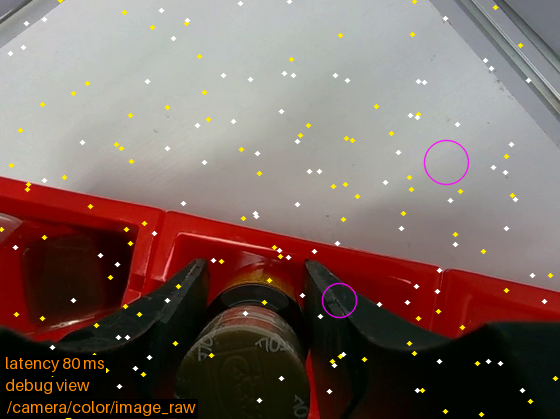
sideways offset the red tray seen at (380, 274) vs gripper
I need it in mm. 50 millimeters to the right or so.
